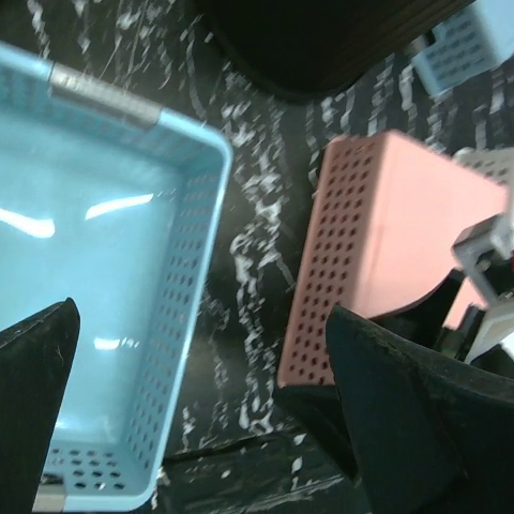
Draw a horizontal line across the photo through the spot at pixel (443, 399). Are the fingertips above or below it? above
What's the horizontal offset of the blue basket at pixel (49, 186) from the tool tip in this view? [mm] 133 mm to the left
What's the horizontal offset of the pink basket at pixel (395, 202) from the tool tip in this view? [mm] 184 mm to the right
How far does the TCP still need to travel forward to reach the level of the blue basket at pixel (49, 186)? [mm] about 197 mm
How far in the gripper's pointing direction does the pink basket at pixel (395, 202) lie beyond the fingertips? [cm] about 22.2 cm
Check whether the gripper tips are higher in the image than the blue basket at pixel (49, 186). no
